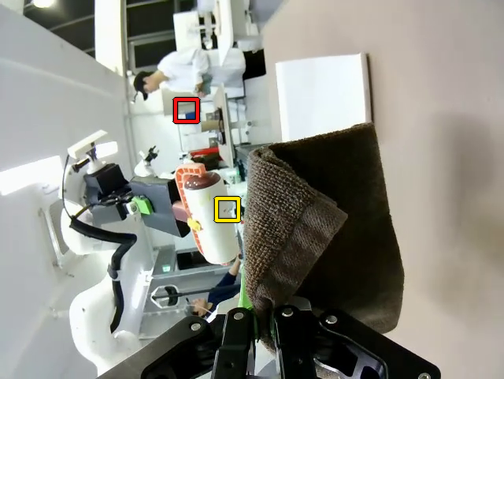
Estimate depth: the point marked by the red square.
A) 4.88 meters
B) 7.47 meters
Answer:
A) 4.88 meters
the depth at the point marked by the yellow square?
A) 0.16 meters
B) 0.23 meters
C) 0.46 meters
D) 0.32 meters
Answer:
D) 0.32 meters
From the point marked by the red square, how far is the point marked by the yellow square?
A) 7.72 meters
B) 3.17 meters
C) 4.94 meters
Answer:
C) 4.94 meters
